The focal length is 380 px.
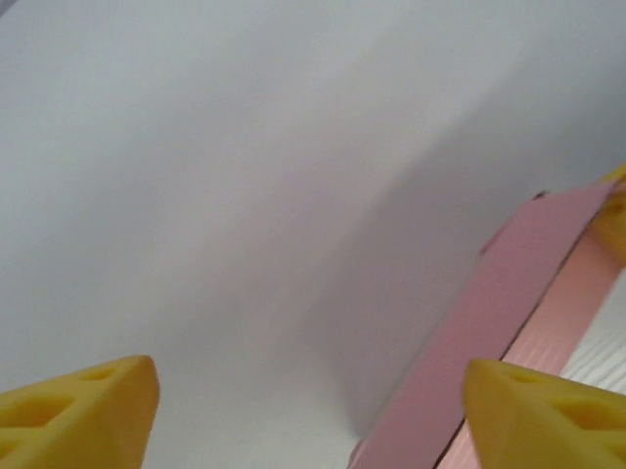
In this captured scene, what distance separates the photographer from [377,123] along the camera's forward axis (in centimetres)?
28.9

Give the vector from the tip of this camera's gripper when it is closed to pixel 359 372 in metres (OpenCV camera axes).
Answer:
(0.031, 0.058, 0.163)

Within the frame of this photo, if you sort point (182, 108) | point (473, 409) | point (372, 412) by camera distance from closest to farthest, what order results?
point (473, 409), point (372, 412), point (182, 108)

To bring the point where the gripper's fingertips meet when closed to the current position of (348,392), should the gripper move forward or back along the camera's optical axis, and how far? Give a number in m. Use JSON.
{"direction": "forward", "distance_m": 0.162}

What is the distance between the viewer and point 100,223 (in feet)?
1.035

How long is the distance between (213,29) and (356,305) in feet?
0.871

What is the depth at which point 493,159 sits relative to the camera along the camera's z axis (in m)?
0.268

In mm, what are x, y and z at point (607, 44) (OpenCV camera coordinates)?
(211, -135, 269)

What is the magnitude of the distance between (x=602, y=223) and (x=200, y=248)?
24.7 cm

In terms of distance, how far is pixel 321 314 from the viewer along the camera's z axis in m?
0.268

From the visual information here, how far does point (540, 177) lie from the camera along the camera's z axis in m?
0.260

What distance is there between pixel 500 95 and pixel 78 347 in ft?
1.219

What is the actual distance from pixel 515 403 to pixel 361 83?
27.1 cm

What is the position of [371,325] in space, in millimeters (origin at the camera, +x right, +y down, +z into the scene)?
(42, 62, 261)

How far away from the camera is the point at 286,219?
0.287m

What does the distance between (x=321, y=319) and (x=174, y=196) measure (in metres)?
0.153

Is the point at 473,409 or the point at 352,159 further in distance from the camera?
the point at 352,159

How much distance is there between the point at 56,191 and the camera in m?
0.330

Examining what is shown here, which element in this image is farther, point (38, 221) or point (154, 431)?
point (38, 221)

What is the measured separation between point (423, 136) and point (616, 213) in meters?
0.160

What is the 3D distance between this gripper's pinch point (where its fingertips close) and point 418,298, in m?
0.180

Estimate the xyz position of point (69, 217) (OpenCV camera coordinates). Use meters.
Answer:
(-0.203, -0.015, 0.322)

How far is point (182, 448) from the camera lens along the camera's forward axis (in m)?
0.267

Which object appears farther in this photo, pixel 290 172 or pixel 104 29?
pixel 104 29

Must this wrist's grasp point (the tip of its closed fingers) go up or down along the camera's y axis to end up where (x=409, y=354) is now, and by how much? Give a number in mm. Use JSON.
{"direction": "down", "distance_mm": 45}

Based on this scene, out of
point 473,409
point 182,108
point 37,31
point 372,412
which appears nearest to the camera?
point 473,409

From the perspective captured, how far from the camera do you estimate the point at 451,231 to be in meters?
0.264
